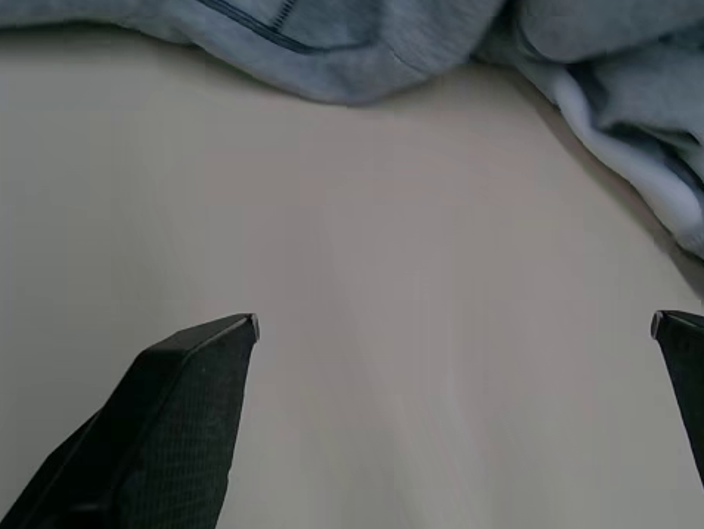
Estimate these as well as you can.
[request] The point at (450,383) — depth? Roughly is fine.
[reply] 21cm
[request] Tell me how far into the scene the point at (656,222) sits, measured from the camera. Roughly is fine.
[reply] 27cm
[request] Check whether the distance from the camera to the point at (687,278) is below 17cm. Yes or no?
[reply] no
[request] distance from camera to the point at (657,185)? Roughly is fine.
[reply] 26cm
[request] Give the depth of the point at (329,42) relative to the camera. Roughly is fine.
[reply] 25cm
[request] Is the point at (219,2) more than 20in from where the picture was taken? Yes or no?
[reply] no
